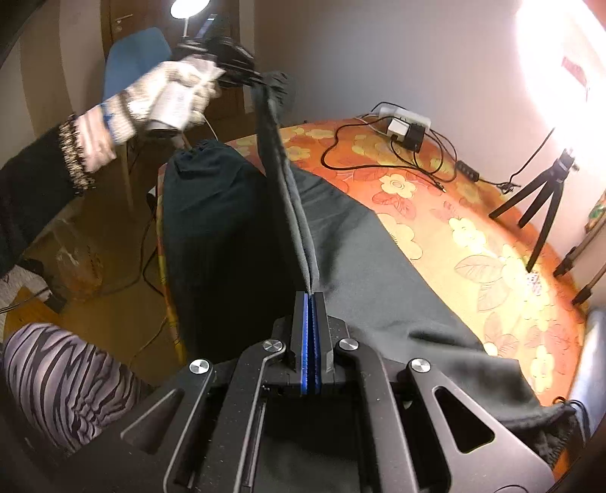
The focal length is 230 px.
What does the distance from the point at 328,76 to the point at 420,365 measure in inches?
35.12

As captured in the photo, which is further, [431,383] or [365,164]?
[365,164]

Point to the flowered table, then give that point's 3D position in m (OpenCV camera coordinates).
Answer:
(473, 227), at (0.269, -0.021, 0.302)

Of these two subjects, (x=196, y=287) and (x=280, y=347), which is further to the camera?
(x=196, y=287)

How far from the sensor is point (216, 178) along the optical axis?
336 mm

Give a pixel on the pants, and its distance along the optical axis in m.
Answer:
(227, 212), 0.279 m

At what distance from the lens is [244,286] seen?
0.212 metres

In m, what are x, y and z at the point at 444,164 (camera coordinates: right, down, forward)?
(0.306, -0.167, 0.428)

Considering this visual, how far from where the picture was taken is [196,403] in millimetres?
51

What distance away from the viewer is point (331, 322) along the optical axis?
98mm

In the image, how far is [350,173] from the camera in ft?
1.220

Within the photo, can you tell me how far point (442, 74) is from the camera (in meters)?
0.361

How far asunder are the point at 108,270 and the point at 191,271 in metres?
0.794

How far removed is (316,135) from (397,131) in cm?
17.7

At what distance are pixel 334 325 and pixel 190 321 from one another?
0.527 feet

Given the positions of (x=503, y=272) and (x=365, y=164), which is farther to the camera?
(x=365, y=164)

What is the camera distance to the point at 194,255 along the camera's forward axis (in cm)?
23.9

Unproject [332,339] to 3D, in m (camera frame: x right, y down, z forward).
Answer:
(0.011, 0.039, 0.087)

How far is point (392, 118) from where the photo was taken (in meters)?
0.474
